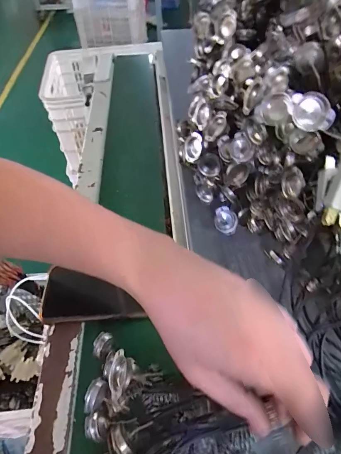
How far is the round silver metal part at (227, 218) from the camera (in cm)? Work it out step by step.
Endpoints: (226, 206), (226, 235)
Actual size ≈ 3.6 cm
Size in pixels = 235 - 206 = 29 px
Focal length ≈ 310 px
Distance from the camera = focal length * actual size / size in pixels = 310 * 3.6 / 29 = 38.5 cm
